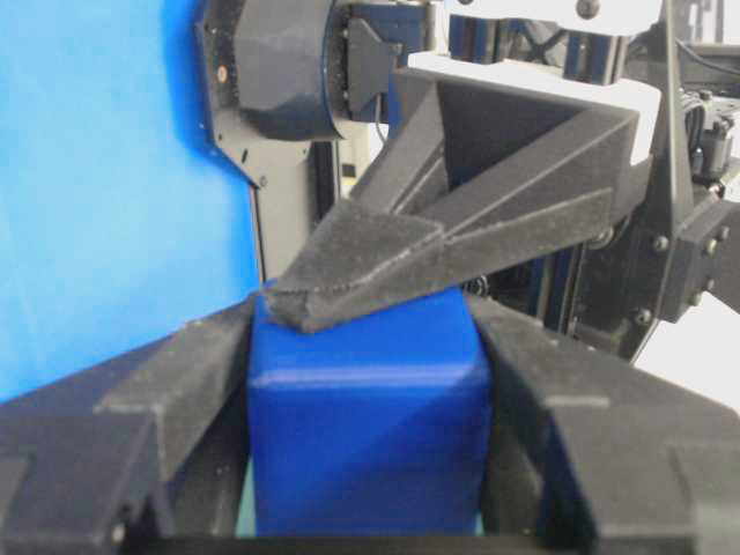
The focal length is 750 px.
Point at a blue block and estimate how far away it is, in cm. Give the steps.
Location: (371, 407)
Edge pixels: (249, 412), (490, 412)
Apparent size = 490 - 249 = 241 px
Physical size ≈ 3.7 cm
Depth = focal length * physical size / apparent size = 750 * 3.7 / 241 = 11.5 cm
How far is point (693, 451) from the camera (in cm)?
8.0
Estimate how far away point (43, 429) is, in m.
0.08
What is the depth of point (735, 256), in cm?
21.4
